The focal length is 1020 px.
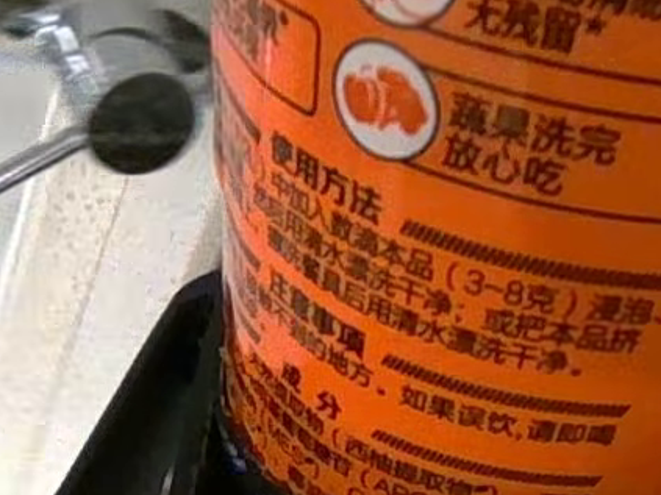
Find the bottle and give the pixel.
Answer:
(533,167)

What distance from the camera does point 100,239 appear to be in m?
0.551

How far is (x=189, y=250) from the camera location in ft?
1.571

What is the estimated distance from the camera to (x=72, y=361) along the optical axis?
1.900ft

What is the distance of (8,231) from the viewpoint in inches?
21.39

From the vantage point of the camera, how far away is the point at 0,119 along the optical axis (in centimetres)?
50.0
